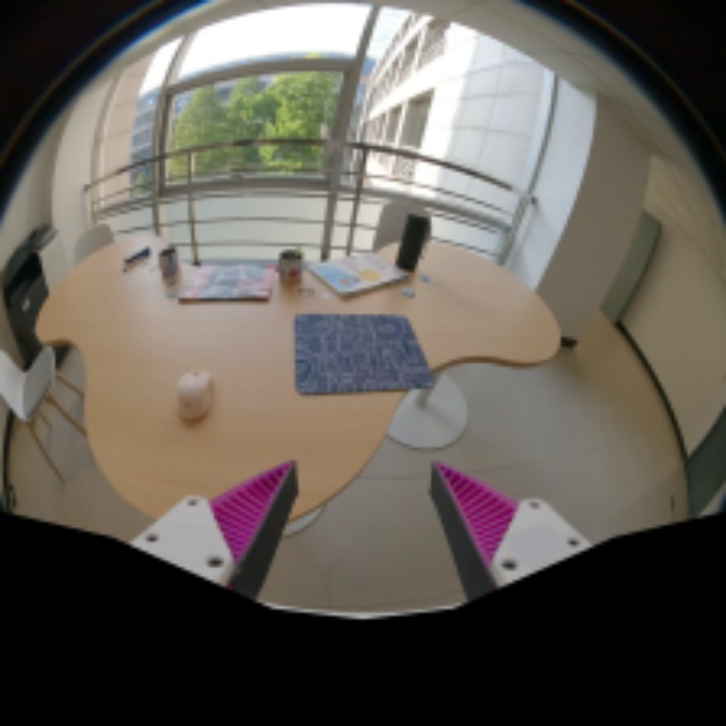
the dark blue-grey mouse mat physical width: 29.6 centimetres
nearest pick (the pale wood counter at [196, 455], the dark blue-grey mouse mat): the pale wood counter
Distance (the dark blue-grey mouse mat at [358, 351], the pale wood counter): 41.0 centimetres
